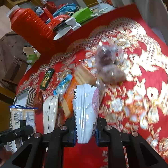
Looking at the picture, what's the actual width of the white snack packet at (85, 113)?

2.3 centimetres

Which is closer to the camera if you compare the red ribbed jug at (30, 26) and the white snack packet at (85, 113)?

the white snack packet

